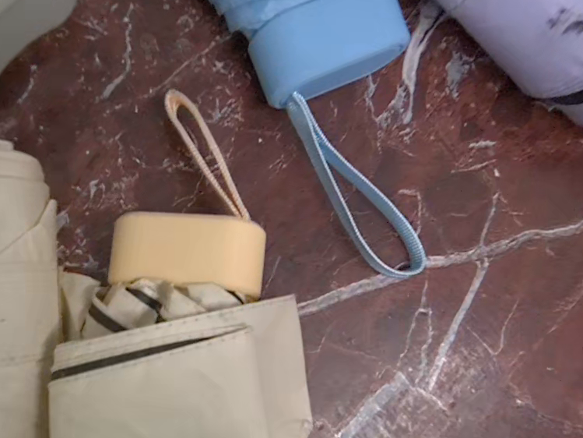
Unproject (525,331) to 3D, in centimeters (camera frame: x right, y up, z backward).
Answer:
(8.5, -4.2, -22.7)

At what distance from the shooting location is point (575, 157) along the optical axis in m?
0.25

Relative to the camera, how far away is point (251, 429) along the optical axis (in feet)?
0.49

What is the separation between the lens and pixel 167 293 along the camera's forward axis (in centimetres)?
16.2

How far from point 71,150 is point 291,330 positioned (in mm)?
106

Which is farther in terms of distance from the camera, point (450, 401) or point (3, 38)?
point (450, 401)

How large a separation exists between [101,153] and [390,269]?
11.8 cm

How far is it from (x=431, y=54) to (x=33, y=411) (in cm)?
19.8

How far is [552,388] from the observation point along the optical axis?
22.5cm

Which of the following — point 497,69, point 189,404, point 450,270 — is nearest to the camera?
point 189,404

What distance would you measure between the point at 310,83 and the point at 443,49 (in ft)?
0.22

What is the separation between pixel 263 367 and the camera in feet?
0.53

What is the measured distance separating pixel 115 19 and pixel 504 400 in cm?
20.4

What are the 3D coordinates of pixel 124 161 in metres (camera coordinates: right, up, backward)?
(-0.066, 0.021, -0.201)

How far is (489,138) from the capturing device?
0.24 metres

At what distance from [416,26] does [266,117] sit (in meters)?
0.07

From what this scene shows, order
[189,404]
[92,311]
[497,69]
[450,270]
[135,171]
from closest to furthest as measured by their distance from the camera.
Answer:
[189,404] < [92,311] < [135,171] < [450,270] < [497,69]

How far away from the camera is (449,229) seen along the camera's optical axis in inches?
8.97

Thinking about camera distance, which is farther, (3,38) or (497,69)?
(497,69)

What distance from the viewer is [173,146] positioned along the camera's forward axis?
0.680 ft

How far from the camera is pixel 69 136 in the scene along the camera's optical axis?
0.649 ft

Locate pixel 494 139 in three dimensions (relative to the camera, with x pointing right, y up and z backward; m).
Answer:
(0.074, 0.026, -0.240)

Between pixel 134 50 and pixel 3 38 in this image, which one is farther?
pixel 134 50
